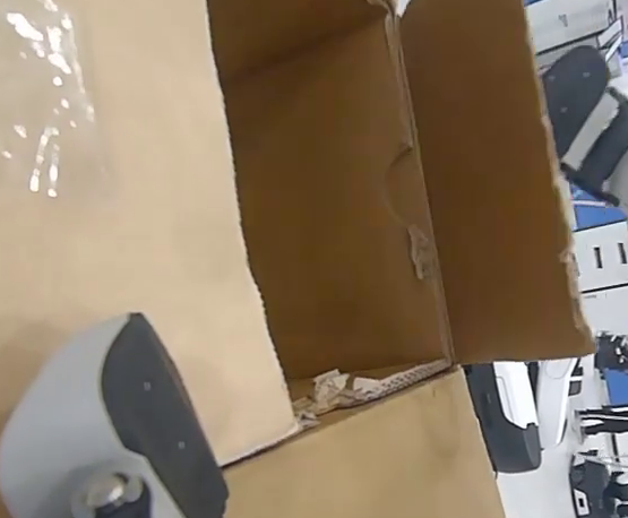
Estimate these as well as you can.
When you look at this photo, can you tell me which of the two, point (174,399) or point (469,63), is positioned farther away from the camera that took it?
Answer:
Point (469,63)
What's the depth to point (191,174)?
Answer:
16.7 cm
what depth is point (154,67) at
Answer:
16.4 cm
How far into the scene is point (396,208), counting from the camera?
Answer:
35.0 cm
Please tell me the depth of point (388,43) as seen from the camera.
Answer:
36.1 cm
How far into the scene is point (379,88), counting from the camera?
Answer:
36.2 cm
